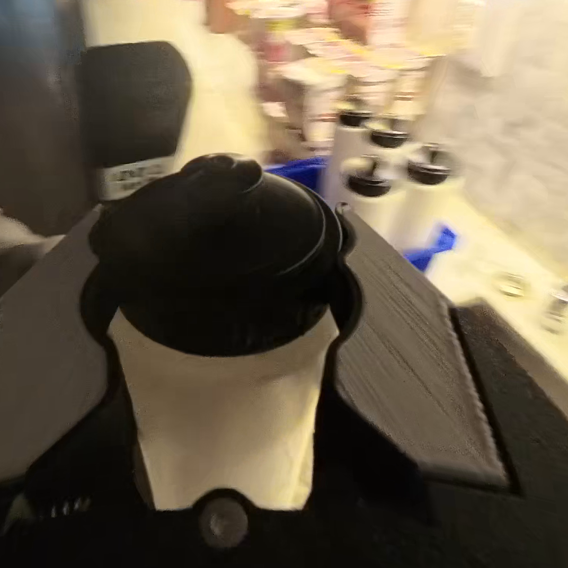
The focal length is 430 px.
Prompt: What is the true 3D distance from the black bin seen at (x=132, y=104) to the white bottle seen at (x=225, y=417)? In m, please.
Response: 0.122 m

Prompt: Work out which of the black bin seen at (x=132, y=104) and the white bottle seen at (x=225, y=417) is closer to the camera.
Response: the white bottle

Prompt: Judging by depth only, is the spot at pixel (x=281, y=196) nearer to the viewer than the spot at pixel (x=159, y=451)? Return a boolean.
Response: true

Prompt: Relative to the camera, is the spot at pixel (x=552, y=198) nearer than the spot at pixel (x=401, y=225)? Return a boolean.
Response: false

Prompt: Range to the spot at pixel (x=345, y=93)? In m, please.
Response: 0.744 m

